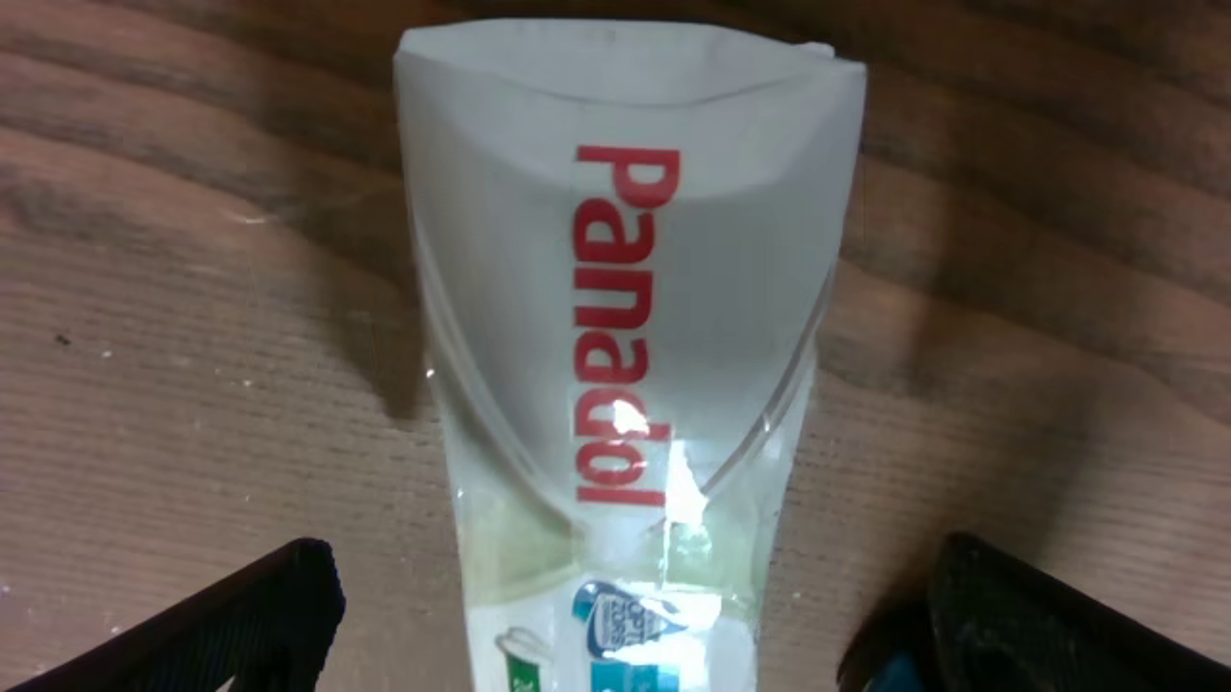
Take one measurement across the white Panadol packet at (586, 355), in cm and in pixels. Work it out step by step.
Real span ~ 4.5 cm
Endpoints: (435, 355), (812, 355)
Span in pixels = 812 - 435 = 377 px
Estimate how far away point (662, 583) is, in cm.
8.9
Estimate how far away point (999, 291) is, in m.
0.102
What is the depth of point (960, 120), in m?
0.089
